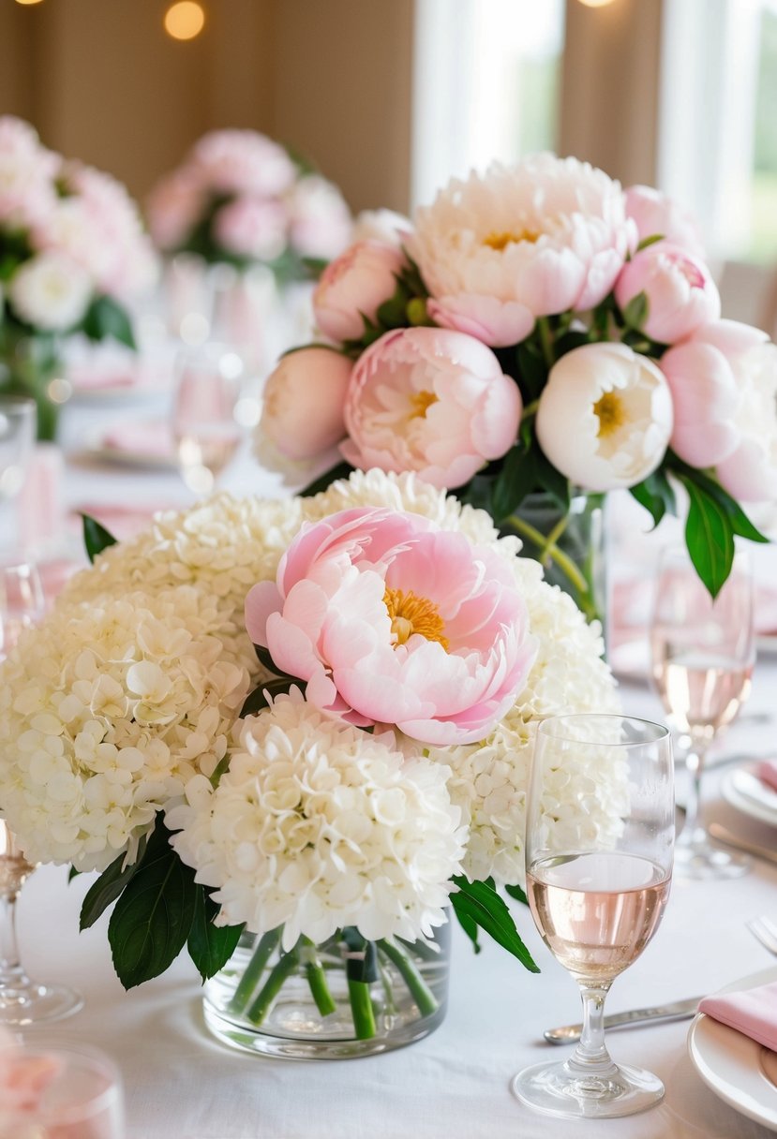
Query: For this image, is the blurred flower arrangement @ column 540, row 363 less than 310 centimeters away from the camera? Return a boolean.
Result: True
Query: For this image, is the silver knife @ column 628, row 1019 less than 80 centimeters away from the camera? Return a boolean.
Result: False
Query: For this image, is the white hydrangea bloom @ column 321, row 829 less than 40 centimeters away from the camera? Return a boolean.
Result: False
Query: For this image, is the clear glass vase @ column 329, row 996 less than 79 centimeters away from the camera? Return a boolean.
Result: False
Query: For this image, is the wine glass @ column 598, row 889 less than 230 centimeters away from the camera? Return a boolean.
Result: True
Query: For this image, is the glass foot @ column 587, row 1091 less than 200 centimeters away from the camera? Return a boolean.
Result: True
